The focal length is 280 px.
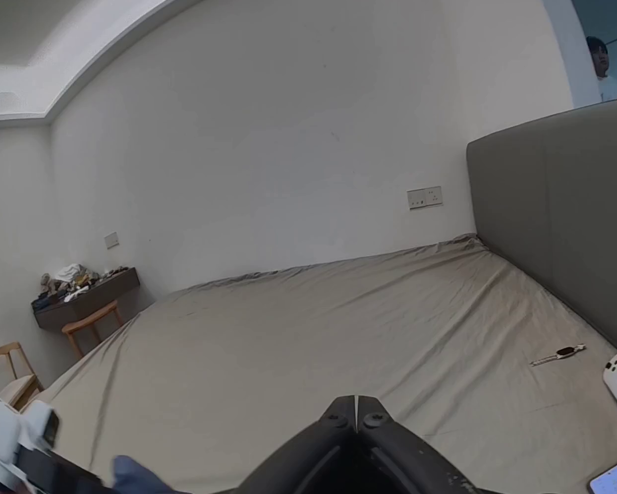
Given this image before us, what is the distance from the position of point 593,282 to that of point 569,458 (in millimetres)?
400

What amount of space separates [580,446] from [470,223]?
49.62 inches

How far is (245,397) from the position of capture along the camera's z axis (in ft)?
1.929

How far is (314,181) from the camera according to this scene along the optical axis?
1.451 meters

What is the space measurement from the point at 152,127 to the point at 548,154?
80.25 inches

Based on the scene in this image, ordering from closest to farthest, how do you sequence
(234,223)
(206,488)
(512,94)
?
1. (206,488)
2. (512,94)
3. (234,223)

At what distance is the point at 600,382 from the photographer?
0.266 metres

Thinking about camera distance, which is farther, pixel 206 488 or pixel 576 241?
pixel 576 241

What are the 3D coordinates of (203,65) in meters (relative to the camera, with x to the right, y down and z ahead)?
(-0.679, -1.096, 1.442)

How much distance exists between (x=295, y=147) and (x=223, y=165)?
43.4 cm

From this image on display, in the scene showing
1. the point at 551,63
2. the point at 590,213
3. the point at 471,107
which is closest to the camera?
the point at 590,213

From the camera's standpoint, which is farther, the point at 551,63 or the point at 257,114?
the point at 257,114

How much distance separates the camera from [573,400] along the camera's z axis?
0.897 feet

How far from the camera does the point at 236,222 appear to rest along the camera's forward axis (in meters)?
1.609

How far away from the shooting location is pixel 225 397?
1.987 feet

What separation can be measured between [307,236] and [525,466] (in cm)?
138.9

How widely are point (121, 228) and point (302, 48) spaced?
5.575 feet

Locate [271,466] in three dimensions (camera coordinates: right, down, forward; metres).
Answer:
(-0.013, 0.057, 0.059)

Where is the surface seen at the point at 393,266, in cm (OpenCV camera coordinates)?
(37.3, 8.4, 119.2)

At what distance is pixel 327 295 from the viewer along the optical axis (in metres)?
1.071

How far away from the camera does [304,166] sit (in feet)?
4.738

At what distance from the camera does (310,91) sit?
1345mm
